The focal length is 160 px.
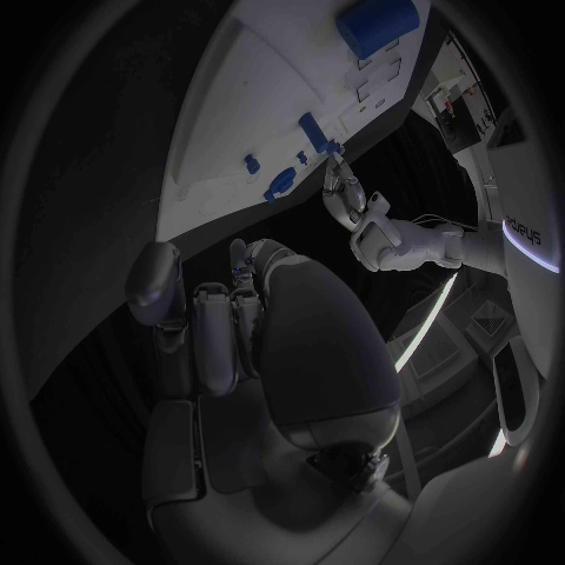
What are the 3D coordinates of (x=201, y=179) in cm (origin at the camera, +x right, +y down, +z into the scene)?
(-7.3, -7.7, 12.6)

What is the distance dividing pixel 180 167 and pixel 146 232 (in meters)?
0.105

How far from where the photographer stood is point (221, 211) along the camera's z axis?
0.253m

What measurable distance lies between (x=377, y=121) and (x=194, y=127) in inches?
17.88

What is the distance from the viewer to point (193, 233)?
0.841 feet

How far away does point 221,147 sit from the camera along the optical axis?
0.110m

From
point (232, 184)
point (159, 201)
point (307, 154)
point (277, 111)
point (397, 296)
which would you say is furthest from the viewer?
point (397, 296)

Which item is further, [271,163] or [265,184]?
[265,184]

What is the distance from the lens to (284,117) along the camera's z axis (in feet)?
0.398

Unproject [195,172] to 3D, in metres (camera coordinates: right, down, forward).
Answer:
(-0.073, -0.076, 0.113)

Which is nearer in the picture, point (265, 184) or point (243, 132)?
point (243, 132)

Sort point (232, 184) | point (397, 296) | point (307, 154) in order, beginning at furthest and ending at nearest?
point (397, 296)
point (307, 154)
point (232, 184)

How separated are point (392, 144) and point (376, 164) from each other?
0.740 ft

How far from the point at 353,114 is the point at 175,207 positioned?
0.957 ft

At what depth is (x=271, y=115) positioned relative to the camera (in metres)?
0.111

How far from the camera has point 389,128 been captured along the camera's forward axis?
1.273 feet

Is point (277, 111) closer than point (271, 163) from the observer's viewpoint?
Yes

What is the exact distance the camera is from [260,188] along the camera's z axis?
0.285 m

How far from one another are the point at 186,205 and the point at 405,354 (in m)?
1.784

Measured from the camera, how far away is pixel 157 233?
0.547 ft

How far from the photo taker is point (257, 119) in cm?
10.6

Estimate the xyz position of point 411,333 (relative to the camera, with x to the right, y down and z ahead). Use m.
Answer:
(1.840, 0.582, 1.711)

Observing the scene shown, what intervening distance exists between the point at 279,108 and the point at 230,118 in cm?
4.9
